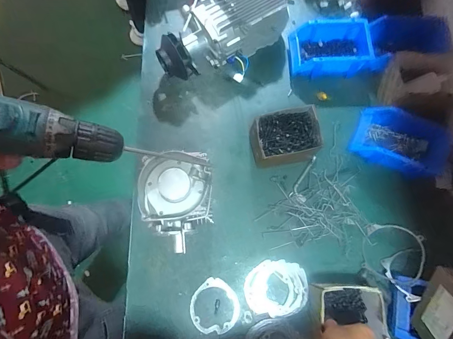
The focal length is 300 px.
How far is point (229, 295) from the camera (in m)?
0.611
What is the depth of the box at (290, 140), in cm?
65.9
